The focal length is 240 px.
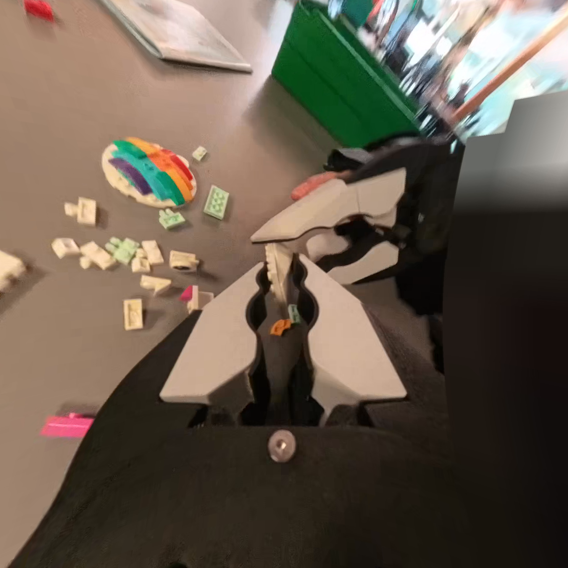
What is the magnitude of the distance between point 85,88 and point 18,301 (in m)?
0.181

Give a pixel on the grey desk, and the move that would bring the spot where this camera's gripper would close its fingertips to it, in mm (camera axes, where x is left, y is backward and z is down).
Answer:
(76, 107), offset (153, -24, -115)

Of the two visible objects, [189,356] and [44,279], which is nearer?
[189,356]

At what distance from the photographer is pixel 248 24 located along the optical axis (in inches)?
18.33

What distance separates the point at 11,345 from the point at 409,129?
0.525 metres

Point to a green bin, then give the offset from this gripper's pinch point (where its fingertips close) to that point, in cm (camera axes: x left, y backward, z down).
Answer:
(332, 80), offset (-7.8, -23.7, -31.8)

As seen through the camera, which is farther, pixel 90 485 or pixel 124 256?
pixel 124 256

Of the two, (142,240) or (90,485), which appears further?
(142,240)

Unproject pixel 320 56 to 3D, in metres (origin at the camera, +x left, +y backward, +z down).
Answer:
(-0.058, -0.372, -0.356)

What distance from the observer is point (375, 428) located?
0.057 meters

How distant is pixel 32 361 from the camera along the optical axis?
0.352 ft

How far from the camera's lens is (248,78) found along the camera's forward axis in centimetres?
36.0

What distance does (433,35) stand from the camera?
3969 millimetres

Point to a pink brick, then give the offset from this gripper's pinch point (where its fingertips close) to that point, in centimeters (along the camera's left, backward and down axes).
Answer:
(66, 425), offset (9.0, 5.3, 7.4)

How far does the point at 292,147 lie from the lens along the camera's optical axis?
338 millimetres

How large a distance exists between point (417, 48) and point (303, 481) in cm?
590.5

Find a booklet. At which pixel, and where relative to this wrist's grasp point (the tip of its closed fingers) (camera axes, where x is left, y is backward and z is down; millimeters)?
(184, 34), offset (126, -149, -300)

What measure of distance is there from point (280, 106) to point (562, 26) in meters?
6.847

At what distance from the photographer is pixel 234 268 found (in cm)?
19.0

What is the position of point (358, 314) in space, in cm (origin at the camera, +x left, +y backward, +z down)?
(-2.9, -9.2, 1.2)

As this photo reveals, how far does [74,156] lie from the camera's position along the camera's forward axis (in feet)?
0.522
